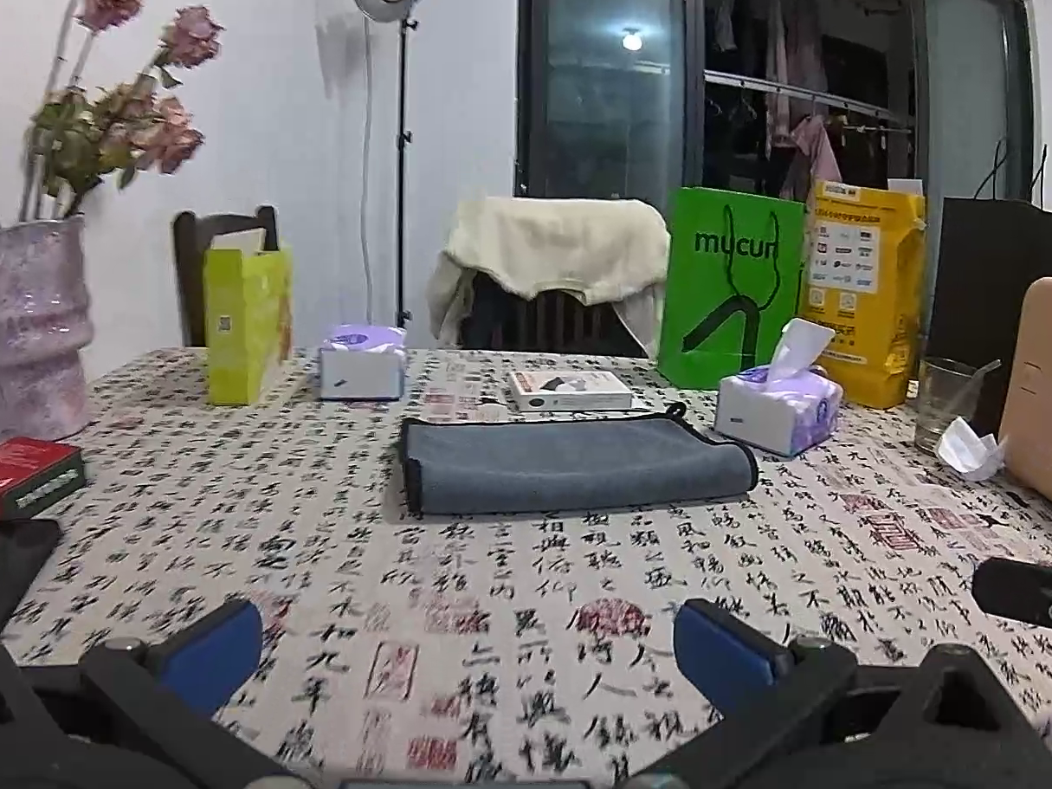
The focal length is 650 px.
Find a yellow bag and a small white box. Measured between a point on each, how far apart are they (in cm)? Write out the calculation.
Yellow bag: pixel (862, 294), depth ~ 75.0 cm
Small white box: pixel (566, 390), depth ~ 72.6 cm
Offset in the image plane ~ 45.1 cm
Depth offset = 75.0 - 72.6 = 2.4 cm
Straight-line distance = sqrt(offset in the image plane**2 + depth offset**2) = sqrt(45.1**2 + 2.4**2) = 45.2 cm
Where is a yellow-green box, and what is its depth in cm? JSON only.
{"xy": [242, 327], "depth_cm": 68.7}
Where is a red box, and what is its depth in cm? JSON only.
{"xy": [15, 477], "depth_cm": 43.5}
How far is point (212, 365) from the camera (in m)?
0.705
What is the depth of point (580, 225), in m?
1.584
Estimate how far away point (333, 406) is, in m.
0.719
